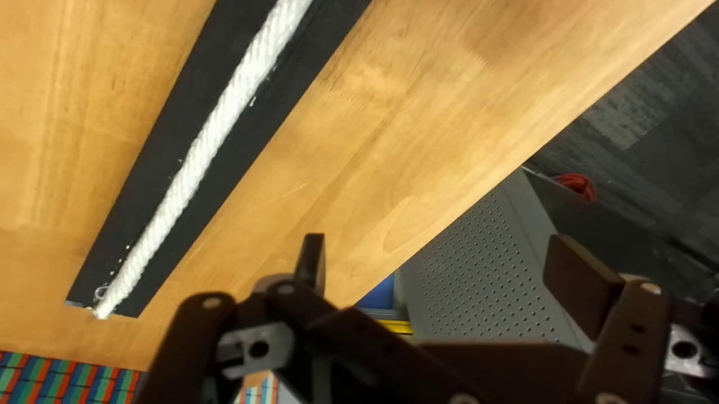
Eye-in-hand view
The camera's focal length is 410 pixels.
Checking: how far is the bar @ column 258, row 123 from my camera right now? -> Approximately 27.5 cm.
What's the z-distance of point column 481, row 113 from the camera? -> Approximately 35.7 cm.
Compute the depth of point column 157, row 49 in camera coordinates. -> Approximately 29.0 cm.
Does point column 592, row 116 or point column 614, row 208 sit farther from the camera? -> Point column 614, row 208.
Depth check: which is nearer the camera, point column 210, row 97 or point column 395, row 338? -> Point column 395, row 338.
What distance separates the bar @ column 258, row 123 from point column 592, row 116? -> Approximately 125.5 cm.
